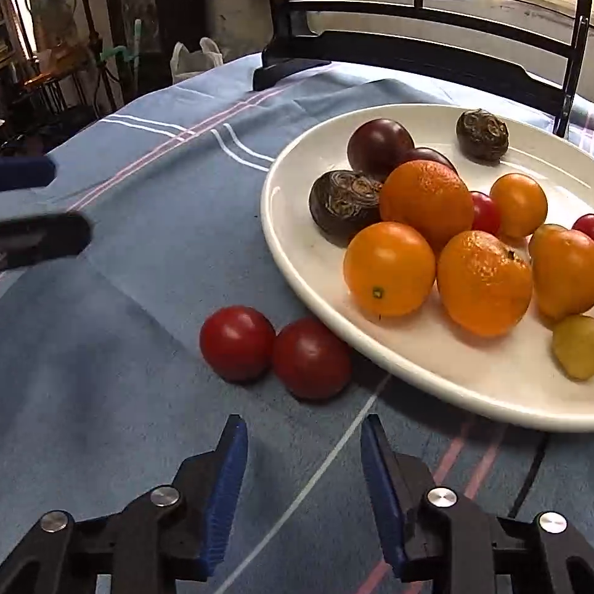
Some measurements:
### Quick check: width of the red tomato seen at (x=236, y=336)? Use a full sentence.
The width of the red tomato seen at (x=236, y=336) is 2.9 cm.

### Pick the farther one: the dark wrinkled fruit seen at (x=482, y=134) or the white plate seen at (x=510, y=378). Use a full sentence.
Between the dark wrinkled fruit seen at (x=482, y=134) and the white plate seen at (x=510, y=378), the greater distance from the camera belongs to the dark wrinkled fruit.

